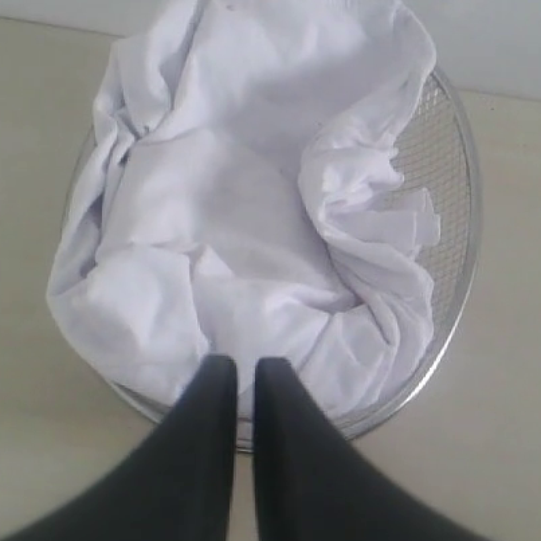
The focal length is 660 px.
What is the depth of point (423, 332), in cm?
31.2
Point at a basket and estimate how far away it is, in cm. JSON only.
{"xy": [454, 216], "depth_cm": 38.8}
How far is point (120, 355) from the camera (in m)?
0.26
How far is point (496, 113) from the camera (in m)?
0.52
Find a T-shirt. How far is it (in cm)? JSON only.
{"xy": [247, 216], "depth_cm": 35.0}
